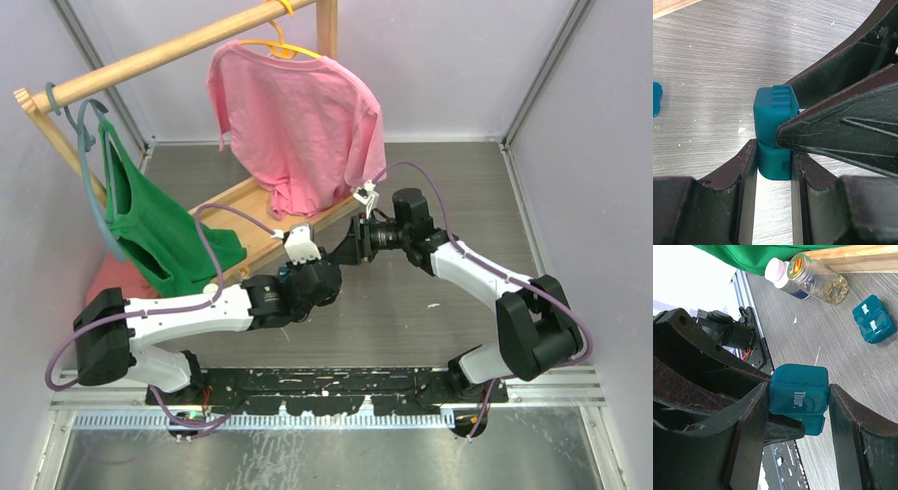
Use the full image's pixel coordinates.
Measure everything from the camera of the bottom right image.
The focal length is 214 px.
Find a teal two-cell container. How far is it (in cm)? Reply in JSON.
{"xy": [794, 387], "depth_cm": 13.5}
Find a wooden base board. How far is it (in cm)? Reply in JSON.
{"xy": [892, 253], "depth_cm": 24.5}
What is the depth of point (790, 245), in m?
0.378
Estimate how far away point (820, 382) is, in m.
0.139
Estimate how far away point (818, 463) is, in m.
0.331
